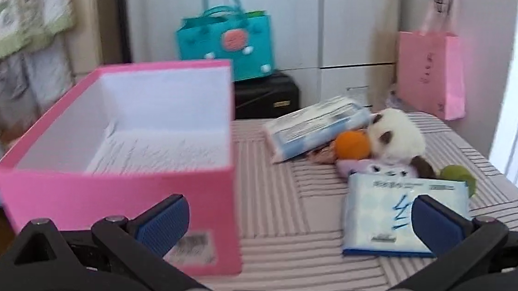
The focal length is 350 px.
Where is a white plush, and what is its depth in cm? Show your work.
Position in the image: (397, 139)
Edge pixels: (370, 142), (420, 131)
Size in pixels = √((420 − 370)² + (142 − 131)²) = 51 px
True size ≈ 6.2 cm
Depth = focal length × true size ÷ size in pixels = 350 × 6.2 ÷ 51 = 42.5 cm
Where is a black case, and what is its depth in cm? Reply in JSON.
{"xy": [273, 96], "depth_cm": 110.3}
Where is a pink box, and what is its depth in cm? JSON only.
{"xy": [137, 135], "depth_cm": 46.8}
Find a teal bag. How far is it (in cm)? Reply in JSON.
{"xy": [224, 33], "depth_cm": 101.6}
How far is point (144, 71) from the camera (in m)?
0.457
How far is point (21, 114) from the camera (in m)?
1.152
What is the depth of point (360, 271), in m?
0.278
